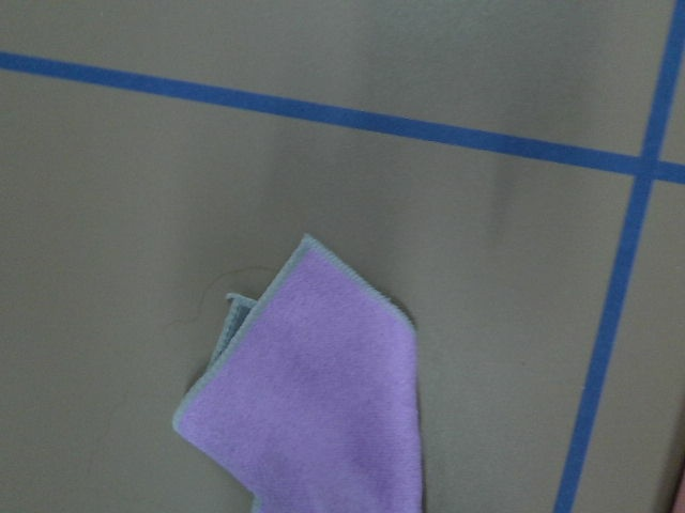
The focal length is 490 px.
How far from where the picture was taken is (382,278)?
28.2 centimetres

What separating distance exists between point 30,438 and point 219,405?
5.39 inches

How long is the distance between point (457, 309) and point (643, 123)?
0.452 feet

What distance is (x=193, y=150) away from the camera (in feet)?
0.938

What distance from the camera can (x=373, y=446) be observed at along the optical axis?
27.2 centimetres

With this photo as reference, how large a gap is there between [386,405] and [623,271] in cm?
14.7

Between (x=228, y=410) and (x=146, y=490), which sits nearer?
(x=228, y=410)

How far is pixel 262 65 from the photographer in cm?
27.7

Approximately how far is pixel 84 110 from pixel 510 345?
0.922ft

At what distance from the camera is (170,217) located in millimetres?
291

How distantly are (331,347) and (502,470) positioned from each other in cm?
12.2

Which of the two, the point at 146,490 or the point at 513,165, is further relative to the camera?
the point at 146,490

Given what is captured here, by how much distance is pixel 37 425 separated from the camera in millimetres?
313

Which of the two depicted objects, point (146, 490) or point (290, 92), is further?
point (146, 490)

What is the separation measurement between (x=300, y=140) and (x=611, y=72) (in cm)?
16.9

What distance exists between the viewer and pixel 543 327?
0.274 meters

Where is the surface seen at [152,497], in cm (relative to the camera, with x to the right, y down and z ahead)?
(-12.0, 15.3, 31.0)

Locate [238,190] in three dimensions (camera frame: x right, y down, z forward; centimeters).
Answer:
(-6.1, -3.7, 28.5)

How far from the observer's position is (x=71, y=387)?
309 millimetres

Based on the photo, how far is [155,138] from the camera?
0.944ft

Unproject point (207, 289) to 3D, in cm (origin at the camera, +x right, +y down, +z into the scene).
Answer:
(-8.1, 2.0, 29.4)
